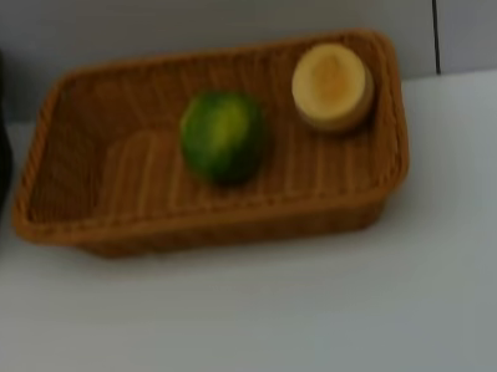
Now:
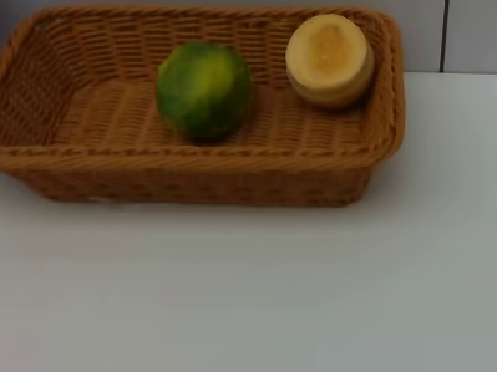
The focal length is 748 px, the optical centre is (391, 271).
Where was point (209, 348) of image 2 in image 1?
out of view
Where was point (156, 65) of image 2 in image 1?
[176, 115]
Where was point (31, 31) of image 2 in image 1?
[59, 101]
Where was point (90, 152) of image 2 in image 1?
[133, 219]
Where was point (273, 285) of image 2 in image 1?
[310, 314]
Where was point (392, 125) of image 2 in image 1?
[397, 153]
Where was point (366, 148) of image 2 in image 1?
[377, 181]
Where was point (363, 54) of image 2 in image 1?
[362, 79]
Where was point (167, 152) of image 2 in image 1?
[201, 210]
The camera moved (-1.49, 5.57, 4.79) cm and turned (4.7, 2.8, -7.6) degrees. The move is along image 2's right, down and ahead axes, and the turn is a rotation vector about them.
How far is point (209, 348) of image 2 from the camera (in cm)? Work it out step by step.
Match in image 1: out of view, so can't triangulate
Estimated depth: about 45.1 cm
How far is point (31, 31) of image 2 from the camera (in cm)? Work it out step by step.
Match in image 1: (59, 101)
Lens distortion: small
Without the rotation = (59, 101) rotated by (-4.7, -2.8, 7.6) degrees = (42, 117)
Shift in y = 117 - 31 = 86 px
Pixels from centre = 117 - 271 = -154 px
Depth = (focal length * move down - pixels from centre * move ahead) / shift = (748 * 5.57 - (-154) * 4.79) / 86 = (4166.36 - (-737.66)) / 86 = 4904.02 / 86 = 57.0 cm
